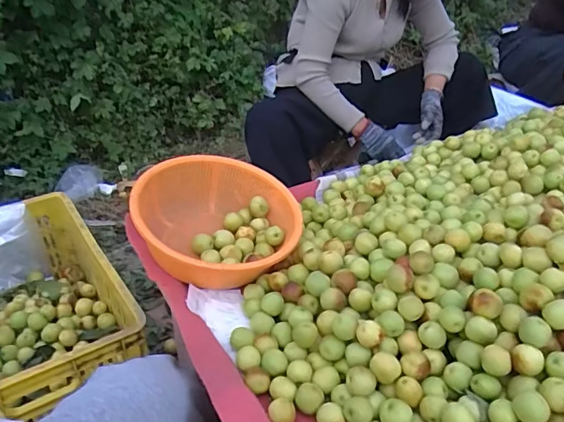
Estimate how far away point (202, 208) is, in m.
0.759
